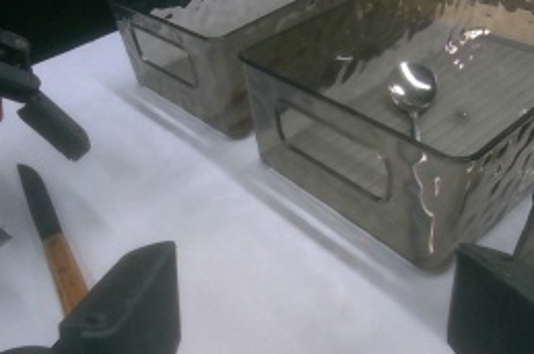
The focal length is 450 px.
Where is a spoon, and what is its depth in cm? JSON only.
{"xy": [411, 85], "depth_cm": 32.3}
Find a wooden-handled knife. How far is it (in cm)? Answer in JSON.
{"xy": [42, 210], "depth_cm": 29.1}
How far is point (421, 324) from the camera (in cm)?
21.5
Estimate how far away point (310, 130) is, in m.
0.250
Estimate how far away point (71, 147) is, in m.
0.273
